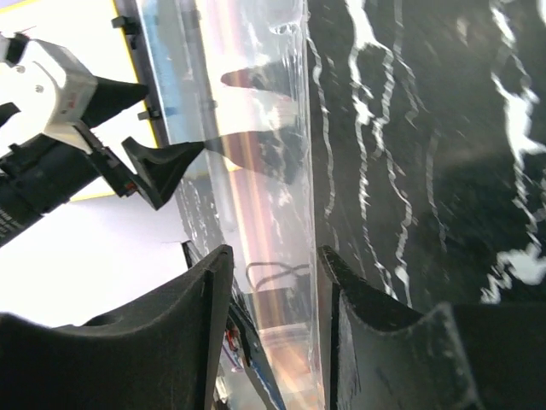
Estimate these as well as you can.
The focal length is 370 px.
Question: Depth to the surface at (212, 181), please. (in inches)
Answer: about 16.7 in

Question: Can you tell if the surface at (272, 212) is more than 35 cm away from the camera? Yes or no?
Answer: no

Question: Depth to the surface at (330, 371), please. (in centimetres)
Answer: about 9.6 cm

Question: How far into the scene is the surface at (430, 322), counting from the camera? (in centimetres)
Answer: about 3.9 cm

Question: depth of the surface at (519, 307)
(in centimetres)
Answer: about 3.3 cm

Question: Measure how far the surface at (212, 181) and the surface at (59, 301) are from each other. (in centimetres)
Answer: about 60.0 cm

